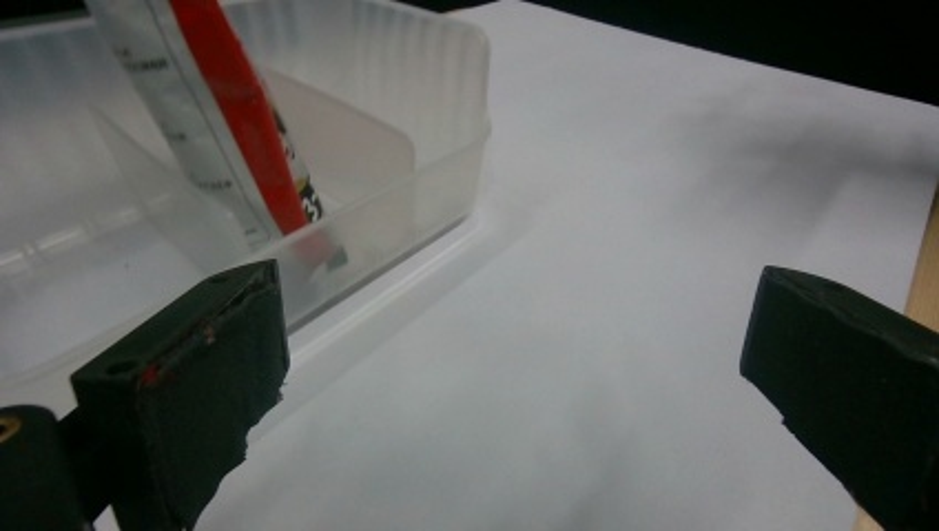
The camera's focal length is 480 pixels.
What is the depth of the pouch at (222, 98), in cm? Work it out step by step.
True size ≈ 3.3 cm
Opposite edges: (163, 132), (258, 79)
Size in pixels = √((258 − 163)² + (132 − 79)²) = 109 px
Depth = focal length × true size ÷ size in pixels = 480 × 3.3 ÷ 109 = 14.5 cm
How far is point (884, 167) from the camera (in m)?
0.347
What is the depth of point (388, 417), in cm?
17.7
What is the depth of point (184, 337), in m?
0.063
